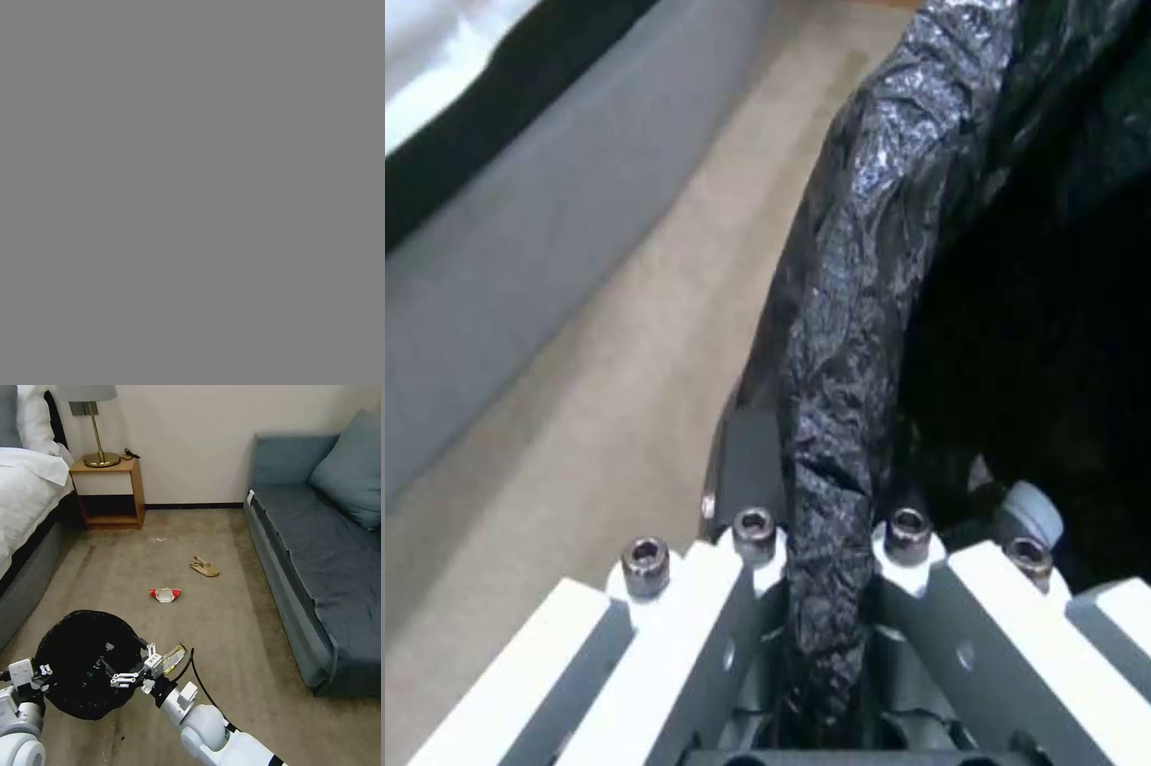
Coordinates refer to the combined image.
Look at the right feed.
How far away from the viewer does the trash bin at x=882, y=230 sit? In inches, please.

4.5 in

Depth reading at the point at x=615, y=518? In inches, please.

20.3 in

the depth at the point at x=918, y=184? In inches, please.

4.7 in

